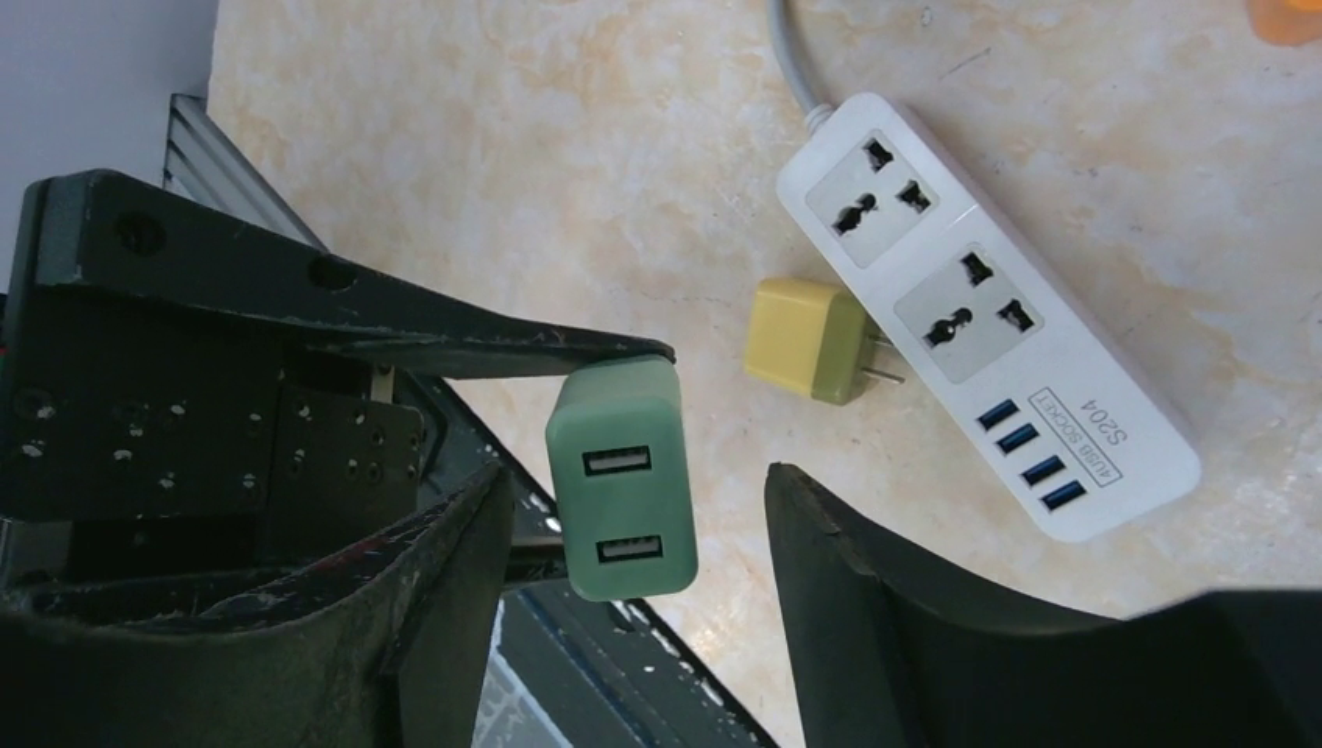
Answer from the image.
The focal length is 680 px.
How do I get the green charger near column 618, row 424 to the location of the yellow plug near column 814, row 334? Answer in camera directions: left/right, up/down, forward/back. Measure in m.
right by 0.064, then up by 0.025, then forward by 0.127
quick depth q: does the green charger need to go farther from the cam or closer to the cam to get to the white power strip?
farther
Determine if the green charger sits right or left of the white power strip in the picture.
left
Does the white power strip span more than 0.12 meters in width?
no
